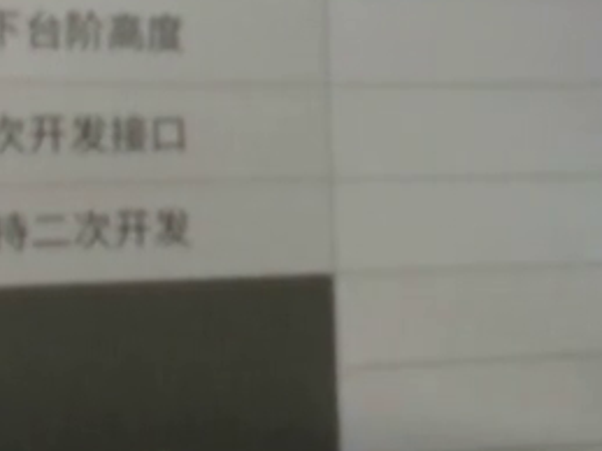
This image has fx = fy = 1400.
Say the depth of the surface at (572, 222). Roughly is fine.

139 millimetres

Looking at this photo, what's the depth of the surface at (459, 331)? Roughly is fine.

137 millimetres

Does the surface at (589, 70) fall at a range of less than 200 millimetres from the camera?

yes

At what distance from the camera does the surface at (231, 208) appear? Roughly is fine.

132 millimetres

How far does the surface at (161, 101) lie from the point of view of this shot? Roughly is fine.

130 millimetres

is the surface at (268, 252) further away than 320 millimetres from cam

no

Estimate the real-world distance between the surface at (268, 252) and the surface at (572, 222). Roughly is fine.

31 millimetres

